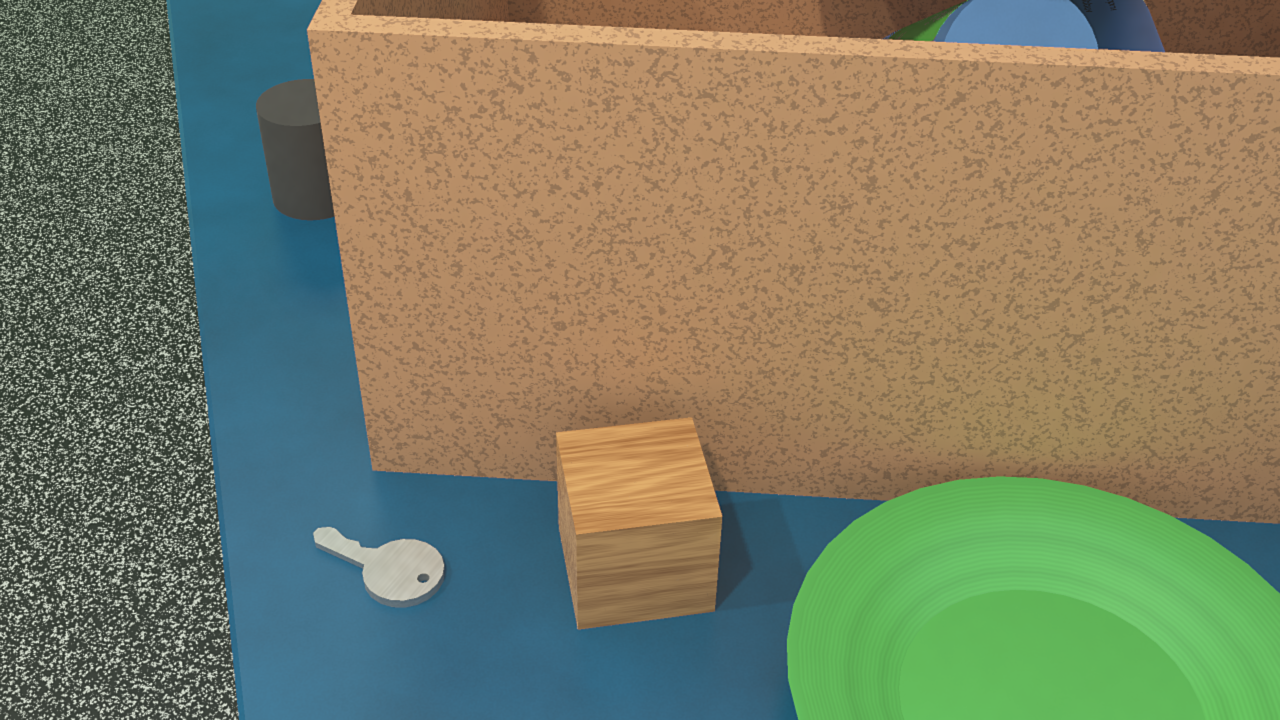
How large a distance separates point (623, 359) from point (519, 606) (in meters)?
0.086

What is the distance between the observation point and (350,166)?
16.43 inches

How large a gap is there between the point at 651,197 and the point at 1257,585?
0.222 meters

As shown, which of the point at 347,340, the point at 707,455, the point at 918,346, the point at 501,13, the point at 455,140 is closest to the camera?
the point at 455,140

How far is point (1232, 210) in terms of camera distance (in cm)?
40.7

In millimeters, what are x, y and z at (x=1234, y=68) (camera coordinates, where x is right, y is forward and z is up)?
(159, 381, 78)

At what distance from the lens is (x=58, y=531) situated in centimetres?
142.1

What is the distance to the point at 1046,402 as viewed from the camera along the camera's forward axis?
1.506 feet

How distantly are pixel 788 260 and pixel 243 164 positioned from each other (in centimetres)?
31.8

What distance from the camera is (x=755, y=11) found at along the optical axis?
0.692 m

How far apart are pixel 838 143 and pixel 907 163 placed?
0.82 inches

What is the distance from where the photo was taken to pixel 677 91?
39.4 centimetres

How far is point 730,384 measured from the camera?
1.519 feet

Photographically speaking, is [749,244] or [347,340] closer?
[749,244]

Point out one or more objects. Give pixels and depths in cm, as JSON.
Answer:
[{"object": "key", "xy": [389, 567], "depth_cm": 46.1}]

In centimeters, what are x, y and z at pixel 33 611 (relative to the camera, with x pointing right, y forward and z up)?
(-57.2, 134.4, -23.7)

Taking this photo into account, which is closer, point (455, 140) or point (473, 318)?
point (455, 140)

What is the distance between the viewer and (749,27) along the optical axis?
69.7cm
